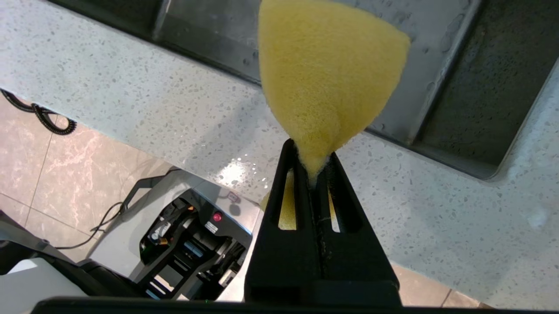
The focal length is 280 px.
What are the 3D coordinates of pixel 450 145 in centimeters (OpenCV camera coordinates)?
(21.5, -1.6, 35.4)

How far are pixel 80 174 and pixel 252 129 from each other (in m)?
1.385

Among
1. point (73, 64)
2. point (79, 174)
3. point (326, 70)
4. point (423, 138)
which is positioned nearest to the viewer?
point (326, 70)

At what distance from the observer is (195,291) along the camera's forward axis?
41.04 inches

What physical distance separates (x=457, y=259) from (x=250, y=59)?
41.3cm

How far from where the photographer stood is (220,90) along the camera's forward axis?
0.878ft

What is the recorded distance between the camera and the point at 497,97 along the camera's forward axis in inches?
11.98

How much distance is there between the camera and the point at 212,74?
0.267m

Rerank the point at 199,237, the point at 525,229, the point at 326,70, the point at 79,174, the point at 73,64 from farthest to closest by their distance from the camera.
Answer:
the point at 79,174 > the point at 199,237 > the point at 73,64 > the point at 525,229 > the point at 326,70

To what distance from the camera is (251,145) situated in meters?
0.270

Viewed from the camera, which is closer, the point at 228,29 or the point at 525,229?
the point at 525,229

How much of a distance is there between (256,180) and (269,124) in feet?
0.183

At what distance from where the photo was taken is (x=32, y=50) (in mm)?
289

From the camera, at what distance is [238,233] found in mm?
982

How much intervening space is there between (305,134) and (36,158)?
1.706 meters

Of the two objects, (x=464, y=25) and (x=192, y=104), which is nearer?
(x=192, y=104)

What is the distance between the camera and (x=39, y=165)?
1.340 metres

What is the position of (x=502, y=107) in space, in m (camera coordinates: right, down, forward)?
(0.231, -0.052, 0.290)

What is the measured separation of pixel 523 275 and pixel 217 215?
855 millimetres

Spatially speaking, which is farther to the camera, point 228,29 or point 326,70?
point 228,29

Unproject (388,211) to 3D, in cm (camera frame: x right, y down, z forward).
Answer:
(9.9, 5.0, 26.1)

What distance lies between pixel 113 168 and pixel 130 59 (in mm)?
1178

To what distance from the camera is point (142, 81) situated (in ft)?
0.910
